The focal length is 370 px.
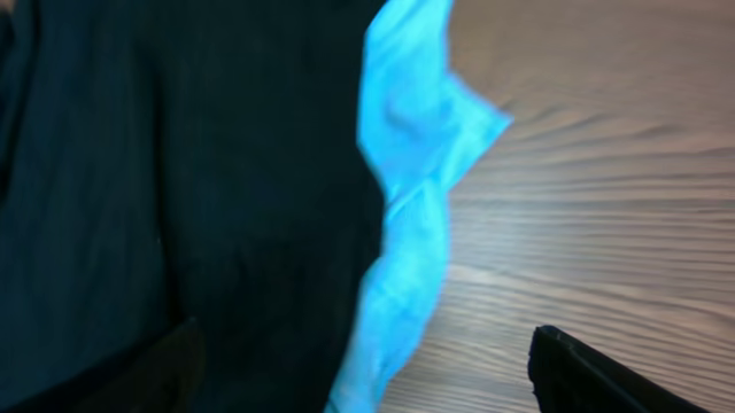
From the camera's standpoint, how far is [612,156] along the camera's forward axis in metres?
0.259

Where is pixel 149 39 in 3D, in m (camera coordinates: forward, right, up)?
(0.253, -0.150, 0.115)

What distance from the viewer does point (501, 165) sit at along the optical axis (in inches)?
10.26

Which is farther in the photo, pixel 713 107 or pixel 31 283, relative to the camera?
pixel 713 107

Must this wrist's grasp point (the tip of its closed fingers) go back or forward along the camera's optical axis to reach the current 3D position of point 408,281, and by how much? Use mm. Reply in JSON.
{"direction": "forward", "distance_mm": 136}

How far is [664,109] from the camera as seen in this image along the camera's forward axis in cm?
26.3

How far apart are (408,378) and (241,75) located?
0.228 metres

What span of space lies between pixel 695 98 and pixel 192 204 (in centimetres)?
35.3

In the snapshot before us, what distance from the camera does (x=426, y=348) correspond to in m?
0.245

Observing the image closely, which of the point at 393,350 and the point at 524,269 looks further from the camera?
the point at 524,269

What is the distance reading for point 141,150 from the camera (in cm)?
23.7

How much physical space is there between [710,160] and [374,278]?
24.7 cm

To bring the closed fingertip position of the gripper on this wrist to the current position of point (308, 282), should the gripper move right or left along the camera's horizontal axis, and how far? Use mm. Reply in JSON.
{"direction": "left", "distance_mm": 36}

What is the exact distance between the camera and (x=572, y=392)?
0.252 ft

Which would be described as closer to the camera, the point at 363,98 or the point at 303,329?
the point at 303,329

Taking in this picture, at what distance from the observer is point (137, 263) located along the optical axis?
0.766 ft

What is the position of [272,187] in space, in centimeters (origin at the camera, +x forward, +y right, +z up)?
(23.4, -6.0, 1.3)

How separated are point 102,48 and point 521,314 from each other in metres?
0.336

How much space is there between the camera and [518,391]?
0.239 meters

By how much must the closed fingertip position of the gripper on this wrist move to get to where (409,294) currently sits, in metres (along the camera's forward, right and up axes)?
(0.135, 0.026, -0.020)

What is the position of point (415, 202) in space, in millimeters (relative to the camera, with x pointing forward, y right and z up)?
(243, 30, 3)

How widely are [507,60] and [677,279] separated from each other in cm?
18.9

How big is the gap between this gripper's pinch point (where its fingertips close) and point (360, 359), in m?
0.143

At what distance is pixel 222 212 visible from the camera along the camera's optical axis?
0.756ft

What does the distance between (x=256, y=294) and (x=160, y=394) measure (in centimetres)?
15.4
